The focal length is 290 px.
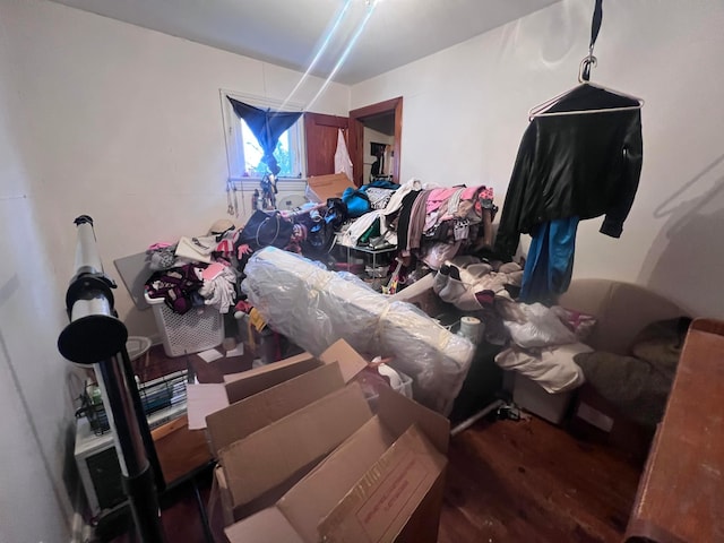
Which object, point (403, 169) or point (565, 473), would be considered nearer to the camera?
point (565, 473)

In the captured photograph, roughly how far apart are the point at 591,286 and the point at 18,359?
2.77m

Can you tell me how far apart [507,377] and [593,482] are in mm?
651

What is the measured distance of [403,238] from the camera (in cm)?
229

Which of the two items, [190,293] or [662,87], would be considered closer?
[662,87]

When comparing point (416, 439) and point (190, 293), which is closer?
point (416, 439)

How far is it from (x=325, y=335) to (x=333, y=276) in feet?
1.01

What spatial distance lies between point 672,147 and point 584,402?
4.82ft

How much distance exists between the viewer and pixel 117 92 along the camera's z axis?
7.47 ft

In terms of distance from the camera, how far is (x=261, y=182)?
3.13 m

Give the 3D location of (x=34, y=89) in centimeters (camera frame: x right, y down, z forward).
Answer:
(-221, -123, 199)

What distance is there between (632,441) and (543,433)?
1.29 feet

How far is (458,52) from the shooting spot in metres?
2.50

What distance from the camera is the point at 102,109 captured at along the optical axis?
7.35ft

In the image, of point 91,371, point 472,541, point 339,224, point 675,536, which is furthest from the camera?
point 339,224

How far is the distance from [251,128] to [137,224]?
1.40 metres

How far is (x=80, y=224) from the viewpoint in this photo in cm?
70

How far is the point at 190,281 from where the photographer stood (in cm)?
226

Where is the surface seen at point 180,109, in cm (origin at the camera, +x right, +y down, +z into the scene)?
(-157, -141, 255)

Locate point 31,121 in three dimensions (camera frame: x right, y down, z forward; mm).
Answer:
(-2250, -1019, 2002)

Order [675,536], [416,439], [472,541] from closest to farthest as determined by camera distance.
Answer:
1. [675,536]
2. [416,439]
3. [472,541]

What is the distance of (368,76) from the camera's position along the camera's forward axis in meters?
3.27

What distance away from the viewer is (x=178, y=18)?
7.16ft
